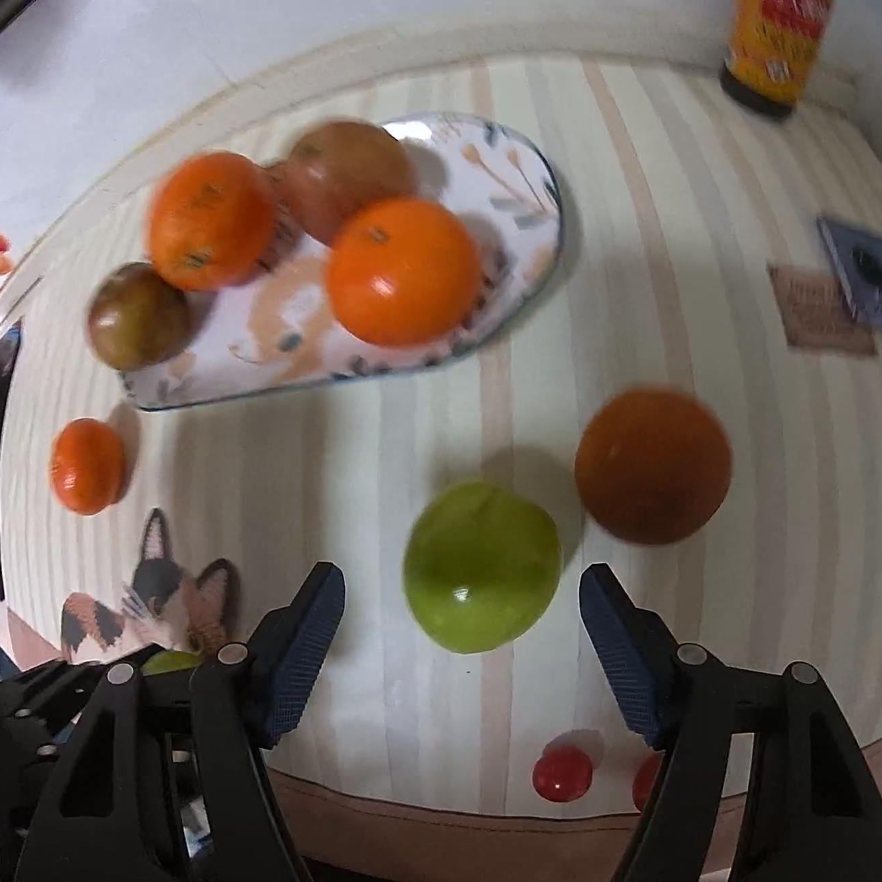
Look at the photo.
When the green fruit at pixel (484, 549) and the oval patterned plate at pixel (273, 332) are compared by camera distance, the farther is the oval patterned plate.
